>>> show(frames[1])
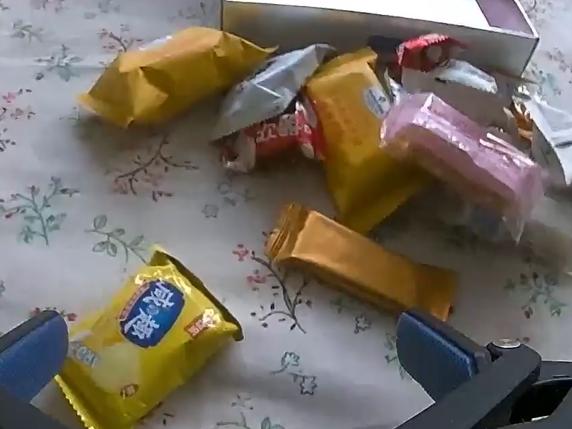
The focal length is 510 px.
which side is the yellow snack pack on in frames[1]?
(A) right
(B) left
B
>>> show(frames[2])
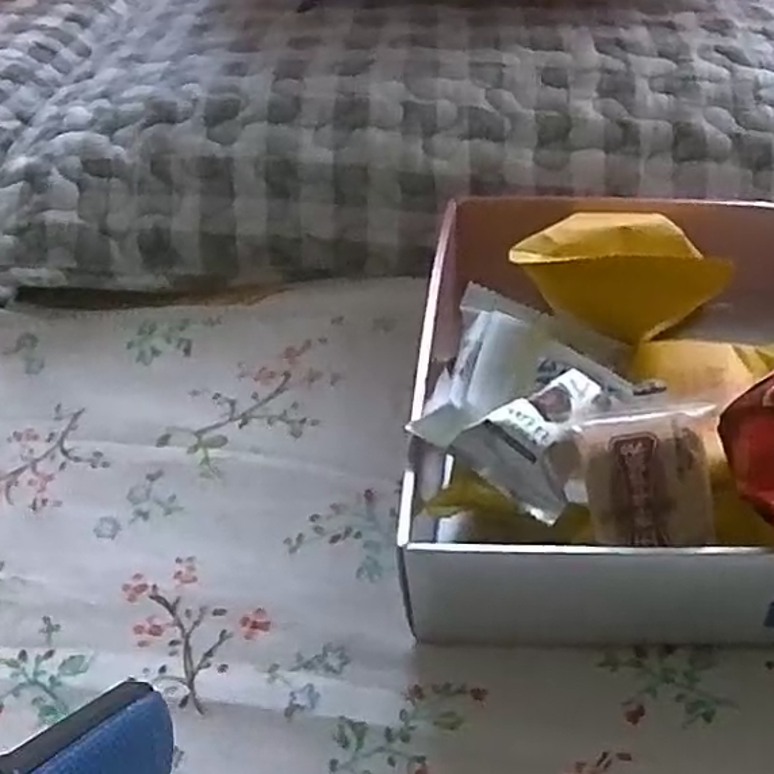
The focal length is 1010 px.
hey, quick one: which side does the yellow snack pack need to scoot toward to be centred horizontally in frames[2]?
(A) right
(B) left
B
